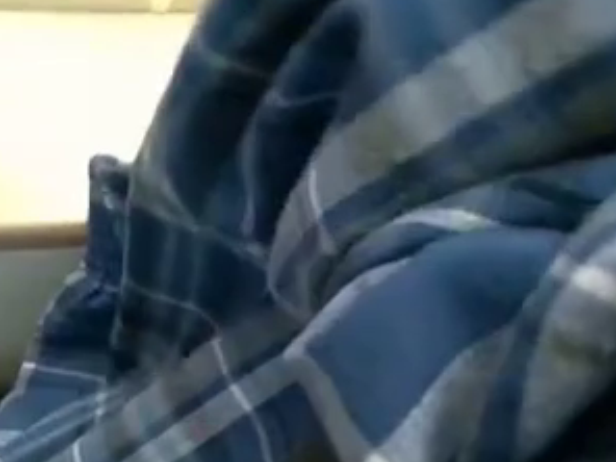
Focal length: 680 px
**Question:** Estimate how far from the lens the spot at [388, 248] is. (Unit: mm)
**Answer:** 76 mm

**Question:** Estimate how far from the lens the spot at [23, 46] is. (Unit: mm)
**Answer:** 443 mm

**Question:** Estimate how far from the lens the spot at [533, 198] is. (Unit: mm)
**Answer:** 72 mm

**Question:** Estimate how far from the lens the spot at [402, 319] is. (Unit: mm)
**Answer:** 68 mm

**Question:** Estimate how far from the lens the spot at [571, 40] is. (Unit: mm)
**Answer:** 71 mm

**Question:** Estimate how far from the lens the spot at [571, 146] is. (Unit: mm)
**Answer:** 73 mm

